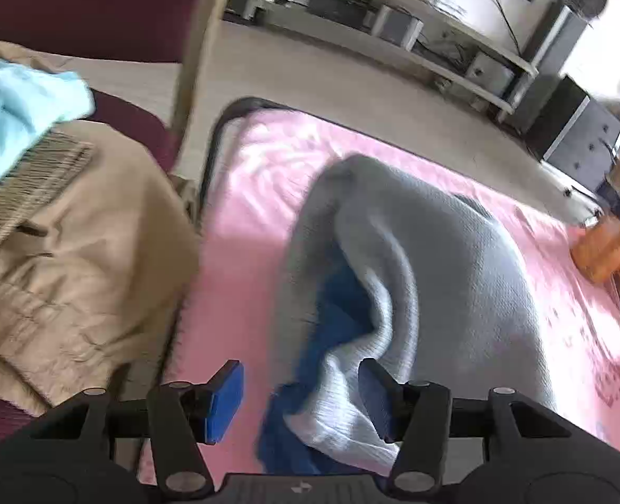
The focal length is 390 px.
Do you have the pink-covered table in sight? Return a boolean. true
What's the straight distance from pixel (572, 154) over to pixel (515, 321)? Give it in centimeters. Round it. 246 cm
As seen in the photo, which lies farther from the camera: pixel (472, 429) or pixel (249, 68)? pixel (249, 68)
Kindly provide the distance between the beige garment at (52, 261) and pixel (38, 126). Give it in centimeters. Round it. 9 cm
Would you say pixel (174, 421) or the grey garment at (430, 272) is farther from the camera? the grey garment at (430, 272)
